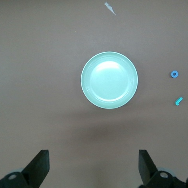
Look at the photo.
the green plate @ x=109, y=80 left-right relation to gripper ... Right
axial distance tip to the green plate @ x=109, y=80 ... 39.0 centimeters
